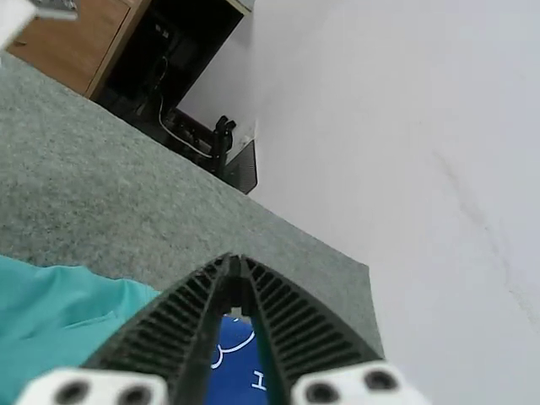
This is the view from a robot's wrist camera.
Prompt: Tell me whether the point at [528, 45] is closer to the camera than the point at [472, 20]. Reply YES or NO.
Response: YES

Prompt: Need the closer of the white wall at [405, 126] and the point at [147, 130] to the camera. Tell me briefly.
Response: Closer: the white wall at [405, 126]

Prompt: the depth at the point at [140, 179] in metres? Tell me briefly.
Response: Approximately 0.506 m.

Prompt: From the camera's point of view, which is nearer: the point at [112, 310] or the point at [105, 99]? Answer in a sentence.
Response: The point at [112, 310] sits closer.

